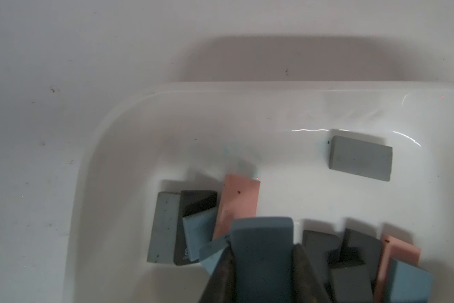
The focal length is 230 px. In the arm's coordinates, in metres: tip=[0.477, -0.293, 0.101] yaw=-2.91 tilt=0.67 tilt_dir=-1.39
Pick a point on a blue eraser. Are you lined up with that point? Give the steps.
Blue eraser: at (262, 279)
Spot straight below the gripper: (260, 255)
Offset right in the picture ≈ 0.000 m
Offset up in the picture ≈ -0.002 m
Picture right, in the arm's axes = (cos(yaw), sin(yaw)) = (cos(-2.91), sin(-2.91)) = (-0.973, -0.230)
Picture up, in the arm's axes = (-sin(yaw), cos(yaw)) = (0.230, -0.973)
Move = offset right · picture right + offset up · picture up = 0.000 · (-0.973, -0.230) + (-0.002) · (0.230, -0.973) = (0.000, 0.002) m
Goal = tip + move = (0.477, -0.293) + (0.000, 0.002) = (0.477, -0.291) m
Distance to move = √(0.000² + 0.002²) = 0.002 m
Lined up (within 0.02 m)? 0.002 < 0.02, so yes
